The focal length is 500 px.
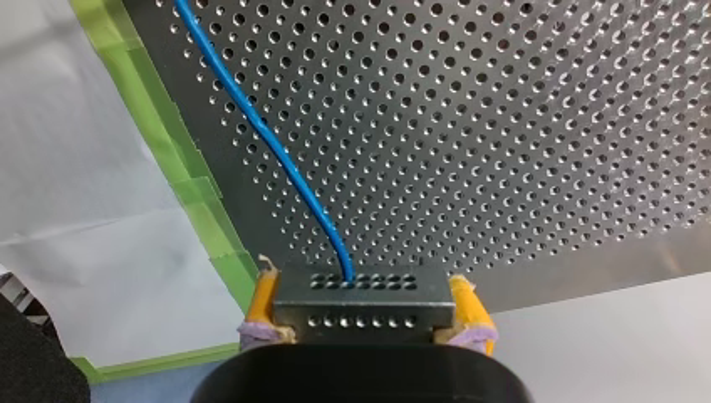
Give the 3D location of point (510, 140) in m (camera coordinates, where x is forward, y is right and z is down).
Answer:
(0.422, 0.128, -0.063)

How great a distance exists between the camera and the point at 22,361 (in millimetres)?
603

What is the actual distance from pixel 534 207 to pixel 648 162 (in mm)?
98

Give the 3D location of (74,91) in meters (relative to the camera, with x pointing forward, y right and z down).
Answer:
(0.426, -0.238, -0.104)

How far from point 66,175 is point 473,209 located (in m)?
0.39

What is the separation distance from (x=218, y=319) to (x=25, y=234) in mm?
225

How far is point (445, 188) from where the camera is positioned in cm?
45.8

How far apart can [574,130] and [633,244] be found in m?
0.14

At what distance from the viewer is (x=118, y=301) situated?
0.58 metres

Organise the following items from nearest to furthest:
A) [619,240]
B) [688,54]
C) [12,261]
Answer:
[688,54] < [619,240] < [12,261]

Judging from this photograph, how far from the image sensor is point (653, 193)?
44.3 cm

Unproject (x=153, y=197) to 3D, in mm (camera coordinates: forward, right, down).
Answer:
(484, -195, -18)

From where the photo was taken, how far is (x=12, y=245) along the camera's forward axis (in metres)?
0.56

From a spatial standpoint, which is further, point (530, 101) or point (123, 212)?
point (123, 212)

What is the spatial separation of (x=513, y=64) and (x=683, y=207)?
21.1 centimetres

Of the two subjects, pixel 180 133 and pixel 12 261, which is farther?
pixel 12 261

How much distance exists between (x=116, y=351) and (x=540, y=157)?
54.4cm

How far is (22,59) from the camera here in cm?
41.3

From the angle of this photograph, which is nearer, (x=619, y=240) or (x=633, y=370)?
(x=619, y=240)

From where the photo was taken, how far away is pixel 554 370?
60.0cm

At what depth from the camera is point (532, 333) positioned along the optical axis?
56.6cm

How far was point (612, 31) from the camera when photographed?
1.205ft

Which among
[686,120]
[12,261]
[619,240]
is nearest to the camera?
[686,120]
